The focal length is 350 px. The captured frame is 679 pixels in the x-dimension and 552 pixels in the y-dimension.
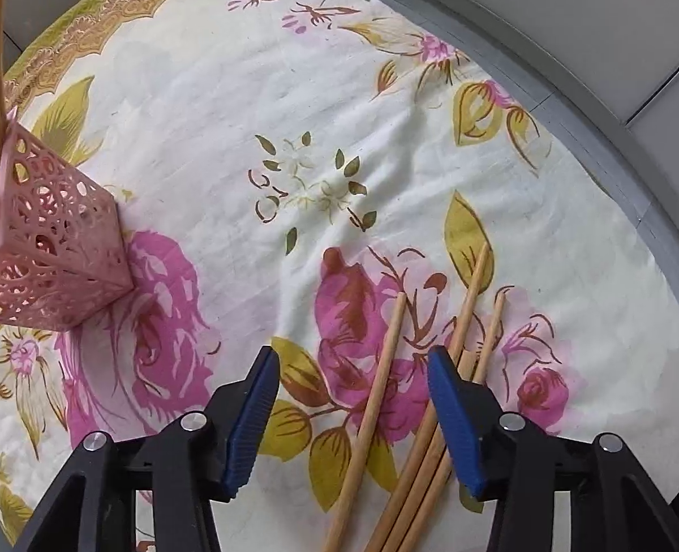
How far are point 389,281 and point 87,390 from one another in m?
0.19

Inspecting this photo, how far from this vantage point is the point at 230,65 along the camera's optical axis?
0.661ft

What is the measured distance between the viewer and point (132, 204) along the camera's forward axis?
18.6 cm

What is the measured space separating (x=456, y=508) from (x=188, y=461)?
0.14 m

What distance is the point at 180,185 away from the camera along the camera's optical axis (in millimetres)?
185

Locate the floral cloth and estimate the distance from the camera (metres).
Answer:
[254,86], 0.195 metres

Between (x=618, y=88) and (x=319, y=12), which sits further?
(x=618, y=88)

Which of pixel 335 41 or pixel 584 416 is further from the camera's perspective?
pixel 335 41

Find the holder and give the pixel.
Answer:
(51, 244)

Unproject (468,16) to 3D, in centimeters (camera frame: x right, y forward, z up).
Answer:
(26.2, 54.3, 54.3)

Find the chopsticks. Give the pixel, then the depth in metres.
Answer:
(372, 426), 0.149 metres

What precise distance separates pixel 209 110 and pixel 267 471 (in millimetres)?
212

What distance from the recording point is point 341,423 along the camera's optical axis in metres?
0.15

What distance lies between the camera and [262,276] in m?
0.17

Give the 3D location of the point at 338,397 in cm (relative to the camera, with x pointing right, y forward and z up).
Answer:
(-0.1, 15.6, -5.7)

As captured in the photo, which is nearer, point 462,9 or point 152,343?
point 152,343

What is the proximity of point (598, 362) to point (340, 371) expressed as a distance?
0.450ft

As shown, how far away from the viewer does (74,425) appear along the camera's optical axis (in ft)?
0.53

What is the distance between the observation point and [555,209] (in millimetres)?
163

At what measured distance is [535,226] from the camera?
0.531 ft
